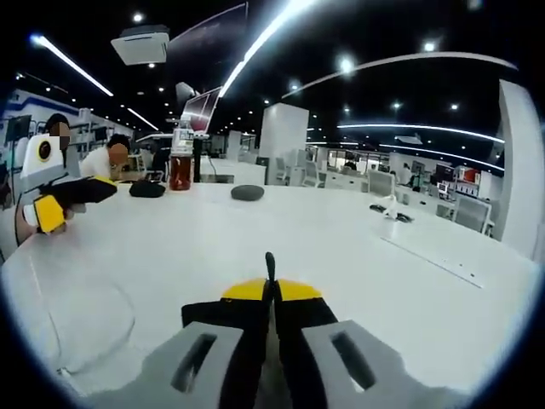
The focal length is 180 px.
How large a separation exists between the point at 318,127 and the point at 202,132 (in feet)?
17.372

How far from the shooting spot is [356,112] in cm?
417.1

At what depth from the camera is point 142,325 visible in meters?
0.072

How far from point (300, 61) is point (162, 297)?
12.225ft

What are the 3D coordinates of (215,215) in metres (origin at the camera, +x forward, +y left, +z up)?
(0.301, 0.098, -0.022)

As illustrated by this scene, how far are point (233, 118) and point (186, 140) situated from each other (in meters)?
5.625

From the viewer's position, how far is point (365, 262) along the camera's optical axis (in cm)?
19.1

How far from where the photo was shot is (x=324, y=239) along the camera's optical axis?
25.0cm

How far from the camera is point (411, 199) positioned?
1906 millimetres

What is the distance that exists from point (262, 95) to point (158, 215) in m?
5.018

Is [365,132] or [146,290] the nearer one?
[146,290]

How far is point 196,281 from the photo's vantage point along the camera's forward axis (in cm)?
13.2

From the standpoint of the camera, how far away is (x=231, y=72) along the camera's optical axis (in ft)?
10.019

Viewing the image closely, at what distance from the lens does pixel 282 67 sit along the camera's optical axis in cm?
287.5

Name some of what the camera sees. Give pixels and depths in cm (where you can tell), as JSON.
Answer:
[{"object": "black Velcro strap", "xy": [270, 267]}, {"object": "bottle", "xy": [179, 164], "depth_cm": 43.6}, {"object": "white desktop", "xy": [358, 256], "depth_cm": 20.4}, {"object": "earphone wire", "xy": [131, 322]}]

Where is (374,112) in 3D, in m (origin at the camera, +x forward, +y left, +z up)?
(3.800, -2.772, 2.419)

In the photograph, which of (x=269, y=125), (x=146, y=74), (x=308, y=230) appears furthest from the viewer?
(x=269, y=125)

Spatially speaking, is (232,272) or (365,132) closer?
(232,272)
